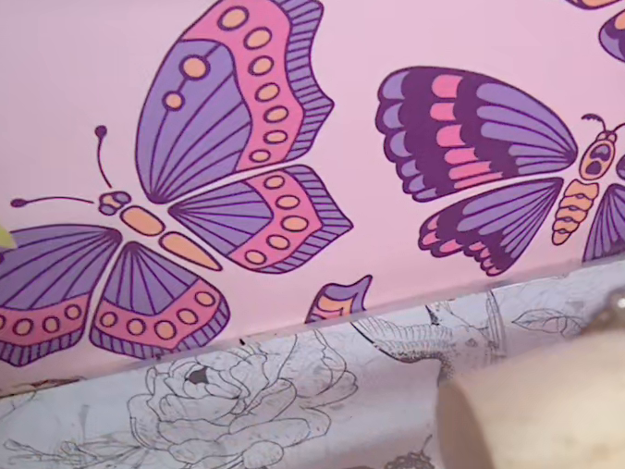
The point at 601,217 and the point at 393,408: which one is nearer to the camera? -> The point at 393,408
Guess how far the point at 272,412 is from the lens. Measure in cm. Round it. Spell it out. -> Thirty-eight centimetres
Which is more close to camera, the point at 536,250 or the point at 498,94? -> The point at 498,94
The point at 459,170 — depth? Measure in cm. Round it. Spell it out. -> Forty-five centimetres
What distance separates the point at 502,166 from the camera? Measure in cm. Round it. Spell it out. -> Forty-five centimetres
